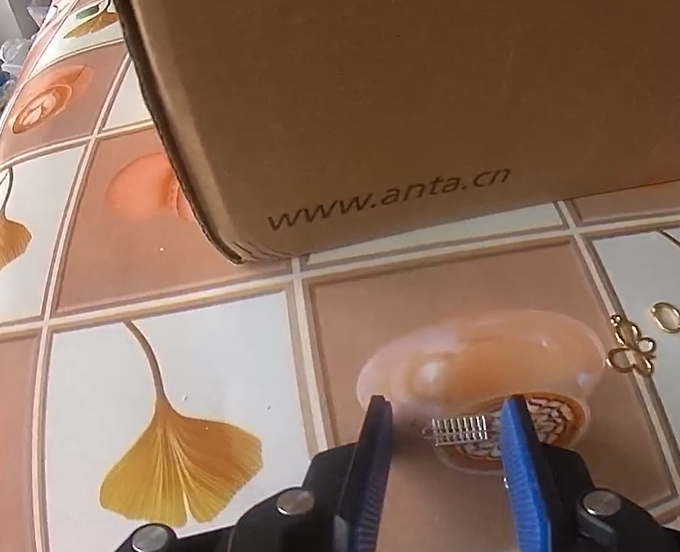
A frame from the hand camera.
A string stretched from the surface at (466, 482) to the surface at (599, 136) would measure 11.4 cm.
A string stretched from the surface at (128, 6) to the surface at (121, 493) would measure 12.2 cm.
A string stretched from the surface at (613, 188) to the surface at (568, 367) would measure 7.9 cm.
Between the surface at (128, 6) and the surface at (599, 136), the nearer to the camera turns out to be the surface at (128, 6).
